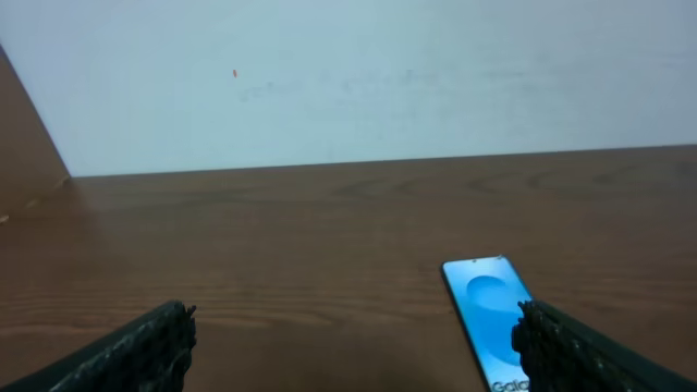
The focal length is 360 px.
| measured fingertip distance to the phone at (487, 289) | 29.2 centimetres |
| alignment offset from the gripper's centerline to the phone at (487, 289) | 13.4 centimetres right, then 16.3 centimetres down |
